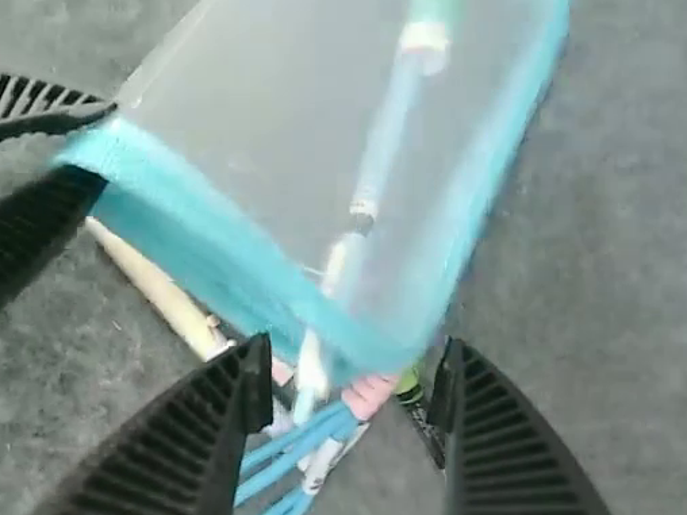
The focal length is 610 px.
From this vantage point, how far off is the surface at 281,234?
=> approx. 25.2 centimeters
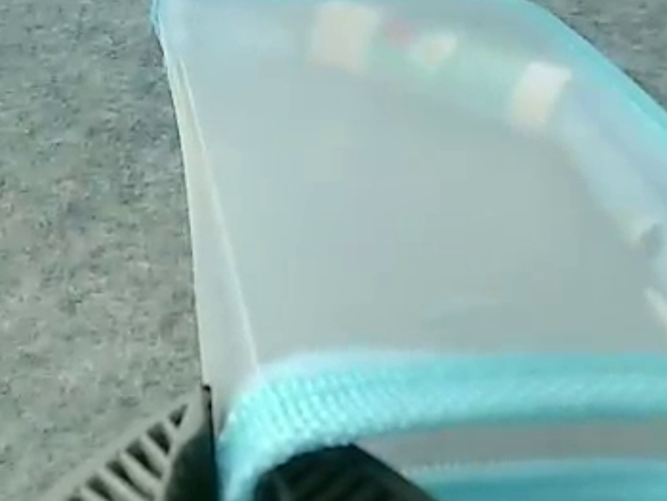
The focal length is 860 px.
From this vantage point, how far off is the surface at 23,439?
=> approx. 20.2 centimeters
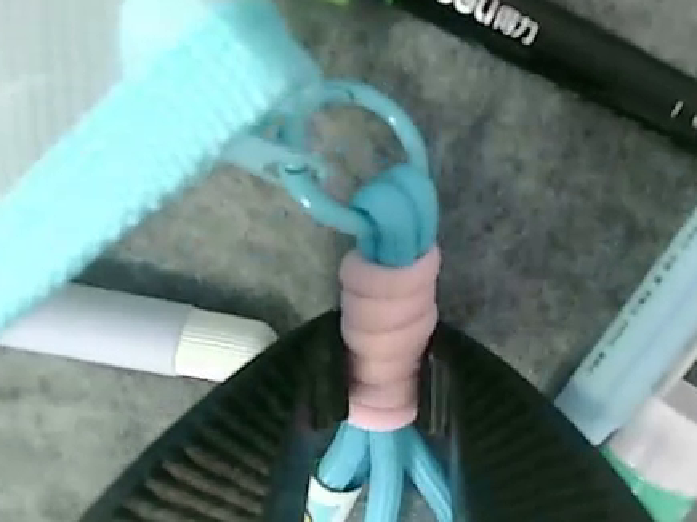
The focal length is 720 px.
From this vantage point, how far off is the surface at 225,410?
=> approx. 10.5 centimeters
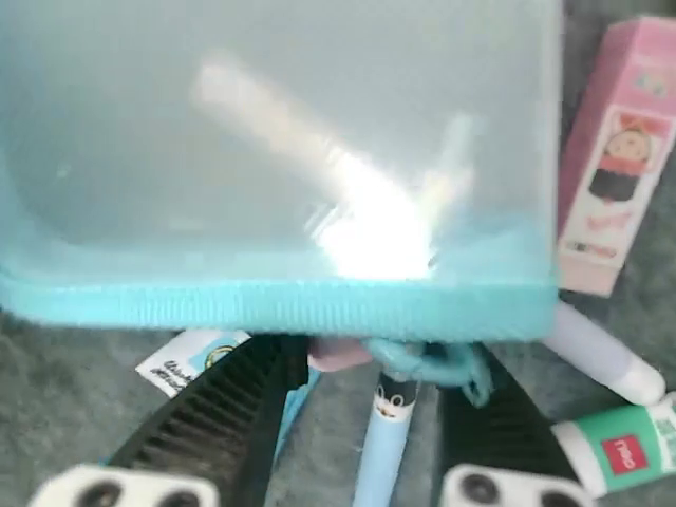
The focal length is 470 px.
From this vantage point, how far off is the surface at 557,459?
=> approx. 8.3 centimeters
